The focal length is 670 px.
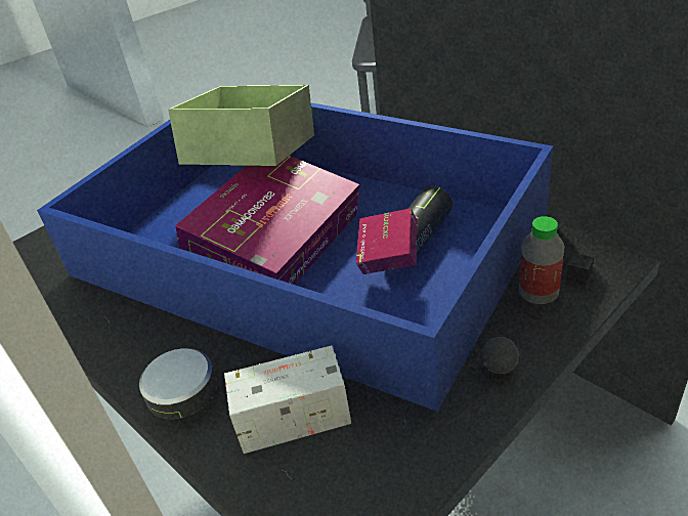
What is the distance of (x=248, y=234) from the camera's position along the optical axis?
0.924m

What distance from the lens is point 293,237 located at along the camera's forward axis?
926 millimetres

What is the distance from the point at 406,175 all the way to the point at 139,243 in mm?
437

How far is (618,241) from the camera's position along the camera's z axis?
1.328 meters

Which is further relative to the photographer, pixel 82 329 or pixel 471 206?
pixel 471 206

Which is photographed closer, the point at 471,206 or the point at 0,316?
the point at 0,316

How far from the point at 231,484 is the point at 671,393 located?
1106 millimetres

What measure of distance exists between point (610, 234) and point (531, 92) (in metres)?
0.328

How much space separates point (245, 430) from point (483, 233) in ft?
1.515

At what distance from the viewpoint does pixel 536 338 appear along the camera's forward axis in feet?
2.688

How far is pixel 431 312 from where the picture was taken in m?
0.871

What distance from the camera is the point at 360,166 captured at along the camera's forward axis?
44.34 inches

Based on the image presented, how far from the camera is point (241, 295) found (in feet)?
2.678

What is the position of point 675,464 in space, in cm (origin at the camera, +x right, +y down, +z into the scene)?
(71.3, 44.4, 141.7)

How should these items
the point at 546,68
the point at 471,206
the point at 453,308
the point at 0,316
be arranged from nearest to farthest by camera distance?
the point at 0,316, the point at 453,308, the point at 471,206, the point at 546,68

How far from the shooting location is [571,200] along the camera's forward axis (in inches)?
53.56

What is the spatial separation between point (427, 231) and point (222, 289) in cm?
29.9

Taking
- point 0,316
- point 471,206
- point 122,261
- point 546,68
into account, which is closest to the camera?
point 0,316

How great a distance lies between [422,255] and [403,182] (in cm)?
18.2

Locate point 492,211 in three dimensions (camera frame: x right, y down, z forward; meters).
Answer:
(0.229, -0.072, 1.023)

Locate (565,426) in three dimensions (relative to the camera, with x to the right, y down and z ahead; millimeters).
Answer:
(509, 387, 1524)

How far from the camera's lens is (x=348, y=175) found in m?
1.147
